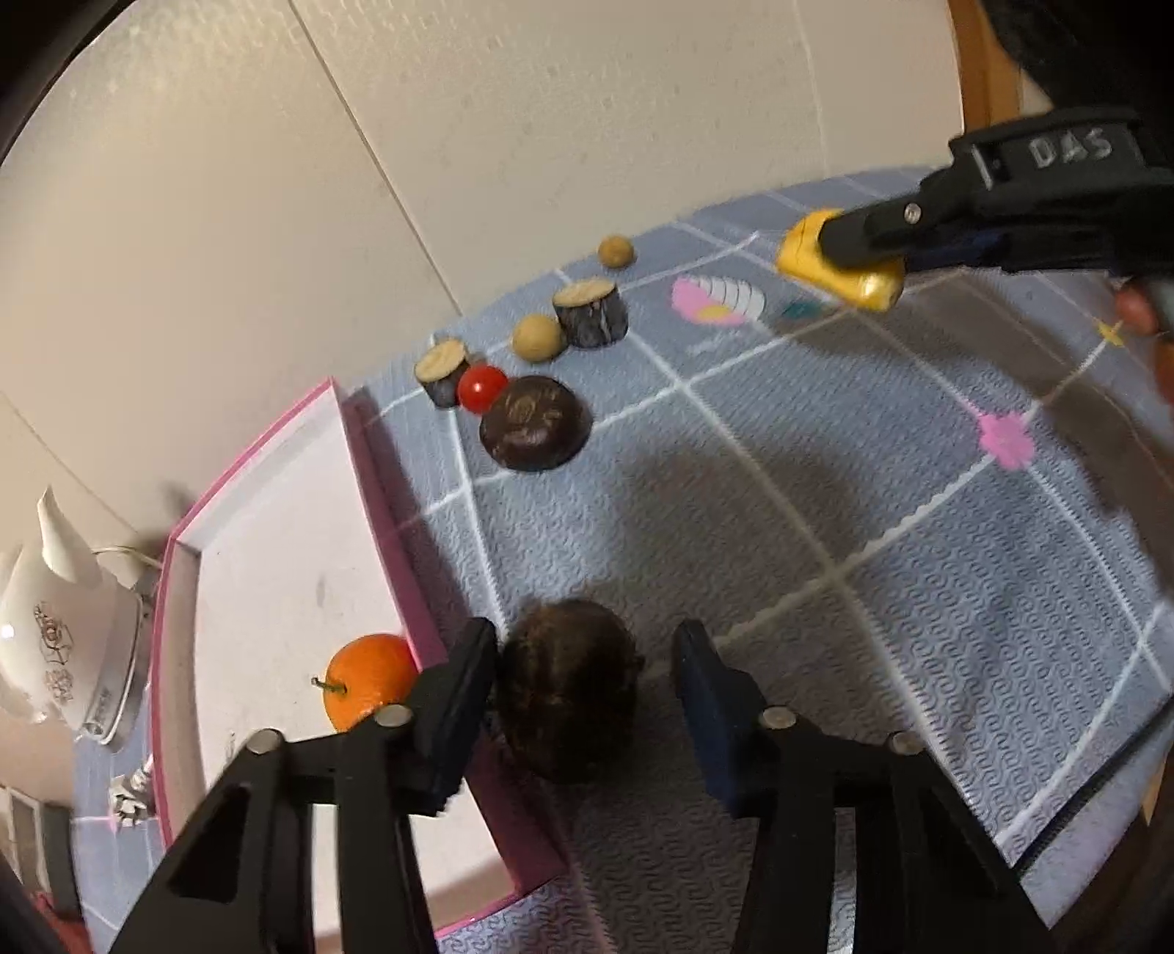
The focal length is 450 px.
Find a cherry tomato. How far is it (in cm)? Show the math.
Location: (481, 387)
Edges: (463, 407), (495, 367)
Size in the image = √((495 − 463)² + (407 − 367)²) = 51 px
Real size ≈ 2.5 cm
Depth = focal length × real size ÷ size in the image = 450 × 2.5 ÷ 51 = 22.1 cm
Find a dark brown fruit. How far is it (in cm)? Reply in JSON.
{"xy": [566, 687], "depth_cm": 9.6}
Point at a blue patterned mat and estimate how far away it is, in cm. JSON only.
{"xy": [808, 514], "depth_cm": 13.9}
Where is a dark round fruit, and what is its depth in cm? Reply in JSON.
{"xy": [536, 434], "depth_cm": 17.0}
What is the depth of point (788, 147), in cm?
28.5
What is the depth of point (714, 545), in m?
0.14
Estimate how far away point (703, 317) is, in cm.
21.9
